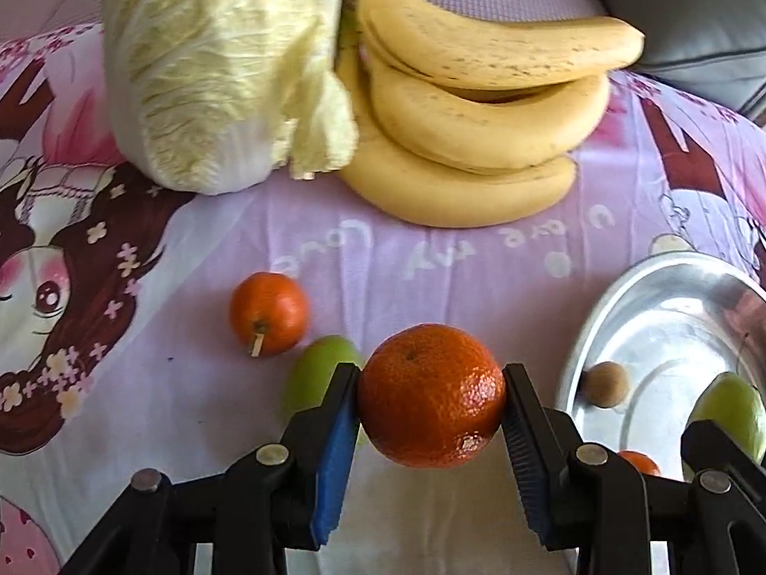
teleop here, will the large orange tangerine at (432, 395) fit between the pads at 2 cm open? no
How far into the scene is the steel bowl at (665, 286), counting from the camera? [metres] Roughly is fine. 0.23 m
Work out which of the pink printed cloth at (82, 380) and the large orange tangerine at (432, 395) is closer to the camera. the large orange tangerine
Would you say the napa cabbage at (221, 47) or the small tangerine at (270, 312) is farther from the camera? the small tangerine
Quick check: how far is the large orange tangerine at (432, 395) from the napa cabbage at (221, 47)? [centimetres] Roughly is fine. 13 cm
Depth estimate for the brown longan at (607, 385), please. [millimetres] 198 mm
